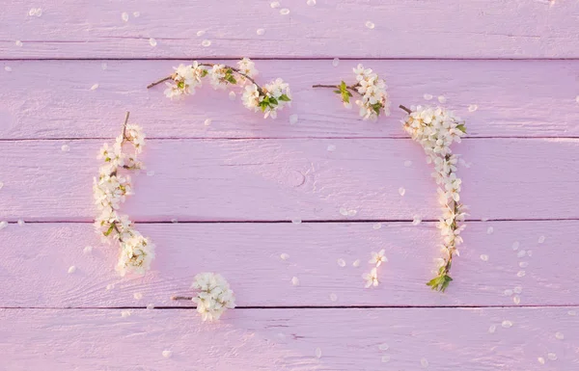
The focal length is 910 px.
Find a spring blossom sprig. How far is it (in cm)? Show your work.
Location: (445, 175)
Endpoints: (433, 108), (445, 289)
Apparent size = sqrt((445 - 433)**2 + (289 - 108)**2) = 181 px
True size ~ 23.0 cm
Depth = focal length * true size / apparent size = 910 * 23.0 / 181 = 115.6 cm
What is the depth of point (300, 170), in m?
1.174
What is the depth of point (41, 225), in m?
1.168
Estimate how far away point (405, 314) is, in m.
1.164
